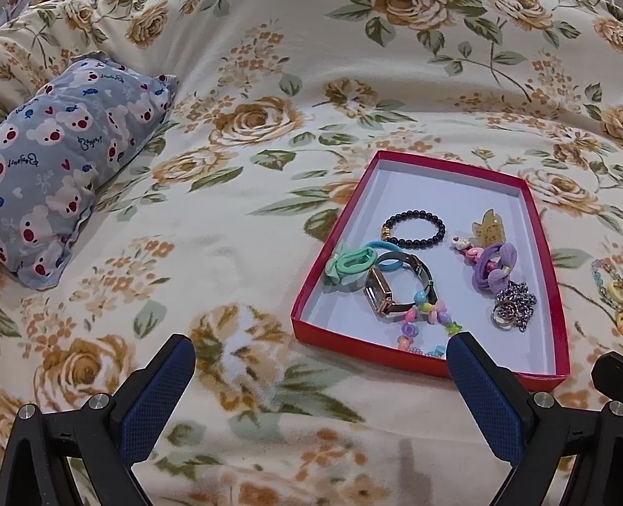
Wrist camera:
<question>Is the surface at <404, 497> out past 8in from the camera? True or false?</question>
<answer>False.</answer>
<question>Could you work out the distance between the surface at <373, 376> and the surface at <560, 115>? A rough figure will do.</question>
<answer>Looks like 65cm.</answer>
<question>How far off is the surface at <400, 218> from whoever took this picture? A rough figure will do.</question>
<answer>Roughly 32cm from the viewpoint.</answer>
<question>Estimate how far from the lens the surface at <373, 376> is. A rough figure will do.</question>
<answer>I'd say 20cm.</answer>
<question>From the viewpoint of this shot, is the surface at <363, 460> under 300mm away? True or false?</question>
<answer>True.</answer>
